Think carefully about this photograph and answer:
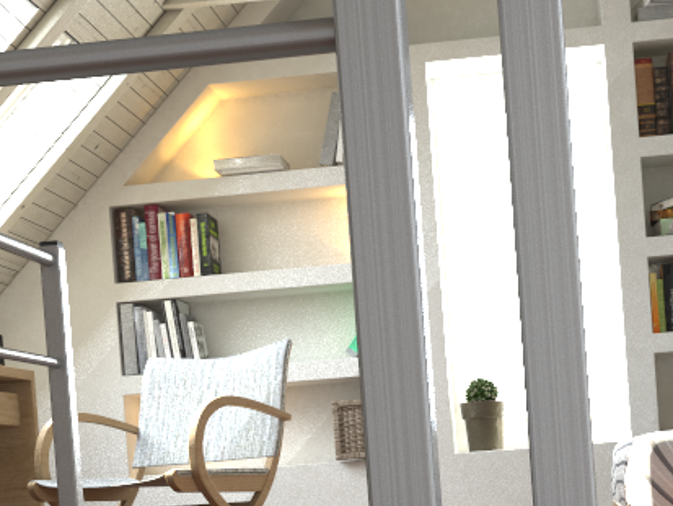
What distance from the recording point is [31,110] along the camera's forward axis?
4675 millimetres

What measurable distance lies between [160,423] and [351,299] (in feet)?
3.98

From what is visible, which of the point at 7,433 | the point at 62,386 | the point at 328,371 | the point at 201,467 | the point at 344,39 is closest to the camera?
the point at 344,39

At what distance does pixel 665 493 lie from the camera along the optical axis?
288cm

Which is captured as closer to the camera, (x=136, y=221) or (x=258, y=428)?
(x=258, y=428)

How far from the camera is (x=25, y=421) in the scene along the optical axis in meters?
4.55

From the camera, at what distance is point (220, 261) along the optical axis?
5234 mm

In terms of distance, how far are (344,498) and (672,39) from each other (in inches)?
74.3

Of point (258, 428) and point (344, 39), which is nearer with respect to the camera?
point (344, 39)

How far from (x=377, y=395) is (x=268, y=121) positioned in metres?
4.63

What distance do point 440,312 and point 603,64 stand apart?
1009 mm

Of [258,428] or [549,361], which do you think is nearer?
[549,361]

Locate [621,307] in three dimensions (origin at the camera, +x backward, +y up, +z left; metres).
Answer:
(-4.82, -0.18, -0.96)

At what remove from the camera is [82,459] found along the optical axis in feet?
16.4

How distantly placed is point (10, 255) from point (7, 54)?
4324 mm

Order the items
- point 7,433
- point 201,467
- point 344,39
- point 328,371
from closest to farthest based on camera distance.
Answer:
point 344,39, point 201,467, point 7,433, point 328,371

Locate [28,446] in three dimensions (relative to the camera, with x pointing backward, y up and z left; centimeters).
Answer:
(-454, -61, 97)

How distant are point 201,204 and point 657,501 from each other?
265 cm

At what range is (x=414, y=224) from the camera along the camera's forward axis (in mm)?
693

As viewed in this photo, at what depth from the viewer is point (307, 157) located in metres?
5.23

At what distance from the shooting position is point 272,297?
204 inches

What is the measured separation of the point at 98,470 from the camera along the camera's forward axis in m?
4.99

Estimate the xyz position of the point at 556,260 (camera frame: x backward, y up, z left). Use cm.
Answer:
(-74, 0, -11)
